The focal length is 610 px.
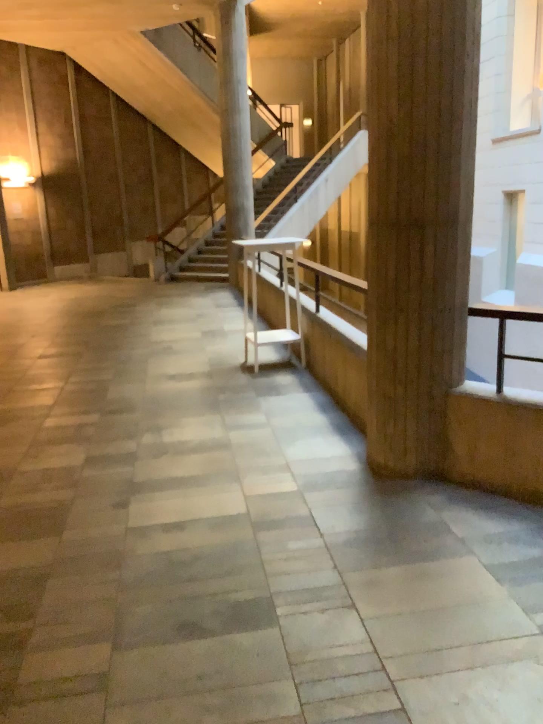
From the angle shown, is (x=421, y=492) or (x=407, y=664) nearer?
(x=407, y=664)

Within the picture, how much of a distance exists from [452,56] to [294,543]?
7.75ft

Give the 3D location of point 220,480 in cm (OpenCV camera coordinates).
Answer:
(-28, 72, 343)

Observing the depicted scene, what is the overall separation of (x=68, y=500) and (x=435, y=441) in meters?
2.01

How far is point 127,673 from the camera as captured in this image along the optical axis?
203 centimetres

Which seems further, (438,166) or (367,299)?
(367,299)

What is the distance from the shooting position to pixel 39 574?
8.53 ft

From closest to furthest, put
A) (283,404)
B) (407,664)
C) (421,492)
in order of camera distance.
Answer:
(407,664), (421,492), (283,404)

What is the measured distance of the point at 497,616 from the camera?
224cm

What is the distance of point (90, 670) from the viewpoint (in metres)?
2.05

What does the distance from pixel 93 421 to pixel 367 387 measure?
2.11 m

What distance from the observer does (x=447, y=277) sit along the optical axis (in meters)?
3.10

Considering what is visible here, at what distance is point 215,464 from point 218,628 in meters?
1.48

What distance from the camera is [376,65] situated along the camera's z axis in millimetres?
2961

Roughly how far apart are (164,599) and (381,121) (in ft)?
7.93

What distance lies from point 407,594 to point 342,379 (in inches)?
82.4

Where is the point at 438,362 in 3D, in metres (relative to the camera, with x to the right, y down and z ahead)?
(0.88, 0.04, 3.19)

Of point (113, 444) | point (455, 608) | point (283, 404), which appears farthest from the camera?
point (283, 404)

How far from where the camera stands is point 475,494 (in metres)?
3.16

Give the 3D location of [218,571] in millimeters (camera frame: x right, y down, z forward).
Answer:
(-223, 921, 2576)

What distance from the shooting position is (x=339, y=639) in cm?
215

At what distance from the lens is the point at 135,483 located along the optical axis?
3.42 m
